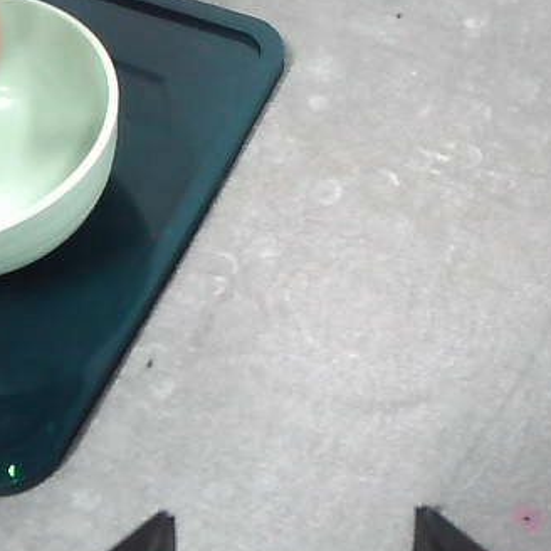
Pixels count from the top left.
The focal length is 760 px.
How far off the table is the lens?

27.8 cm

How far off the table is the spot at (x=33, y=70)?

4.0 cm

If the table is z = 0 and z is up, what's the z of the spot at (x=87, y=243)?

0.0 cm

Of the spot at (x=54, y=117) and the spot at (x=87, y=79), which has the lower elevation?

The spot at (x=54, y=117)

